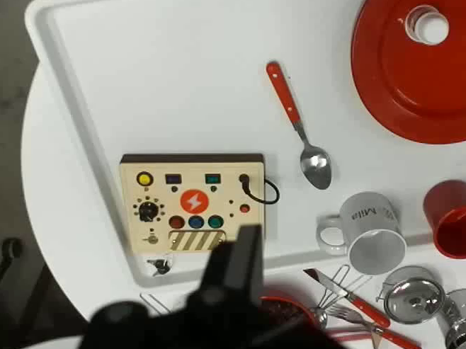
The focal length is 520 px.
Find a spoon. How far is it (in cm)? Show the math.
Pixel: (314, 156)
Edges: (279, 64), (324, 189)
Apparent span = √((324 − 279)² + (189 − 64)²) = 133 px
Real span ≈ 18.9 cm
Distance = focal length × real span ÷ apparent span = 520 × 18.9 ÷ 133 = 73.9 cm
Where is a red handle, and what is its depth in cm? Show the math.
Pixel: (273, 68)
Edges: (270, 62), (295, 122)
Apparent span = √((295 − 270)² + (122 − 62)²) = 65 px
Real span ≈ 8.5 cm
Distance = focal length × real span ÷ apparent span = 520 × 8.5 ÷ 65 = 68.0 cm
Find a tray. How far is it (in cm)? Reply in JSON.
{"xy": [156, 47], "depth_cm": 65.5}
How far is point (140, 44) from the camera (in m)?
0.652
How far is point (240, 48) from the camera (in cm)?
66.0
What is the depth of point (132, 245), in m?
0.762
